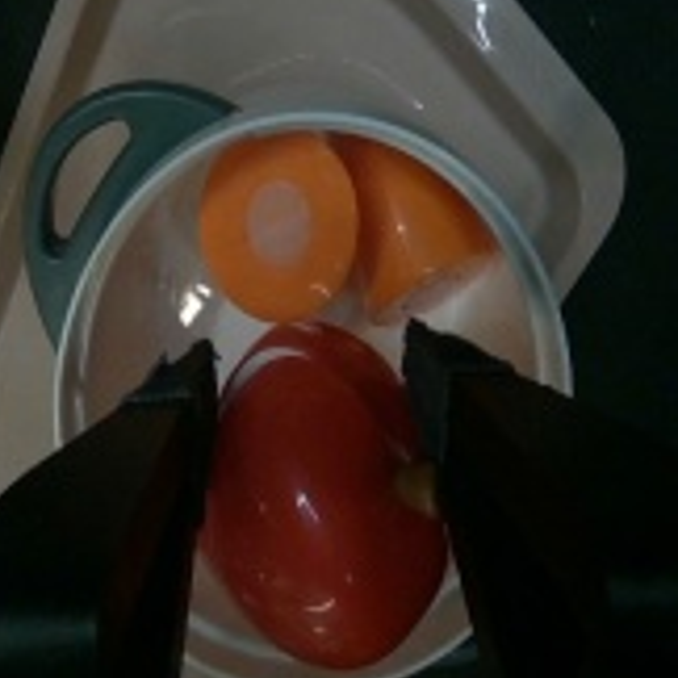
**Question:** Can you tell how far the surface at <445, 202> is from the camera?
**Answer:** Close to 15.6 cm.

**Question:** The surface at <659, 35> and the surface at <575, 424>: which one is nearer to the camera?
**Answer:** Going with the surface at <575, 424>.

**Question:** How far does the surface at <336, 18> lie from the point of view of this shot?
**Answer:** It's about 17.0 cm away.

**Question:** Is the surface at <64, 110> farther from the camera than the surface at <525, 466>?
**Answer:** Yes

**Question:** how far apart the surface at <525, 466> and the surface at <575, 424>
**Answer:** 1.2 cm

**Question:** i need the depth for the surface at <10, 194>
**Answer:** Roughly 18.0 cm from the viewpoint.

